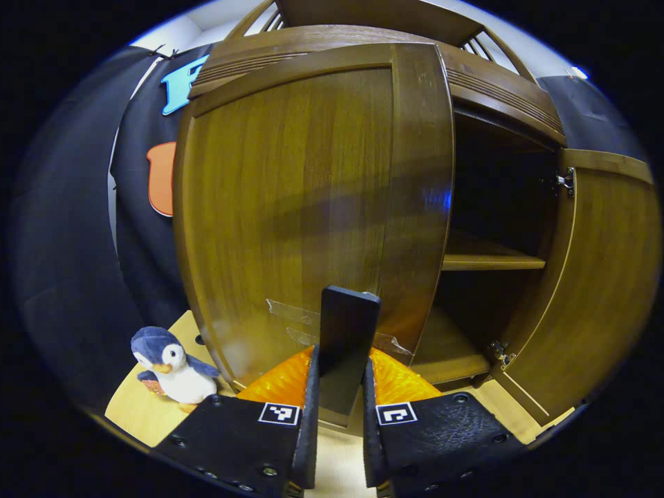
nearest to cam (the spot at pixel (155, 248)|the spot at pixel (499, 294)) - the spot at pixel (499, 294)
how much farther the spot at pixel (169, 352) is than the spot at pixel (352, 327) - 5.5 inches
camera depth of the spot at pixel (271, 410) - 2.3 inches
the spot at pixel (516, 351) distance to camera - 10.5 inches
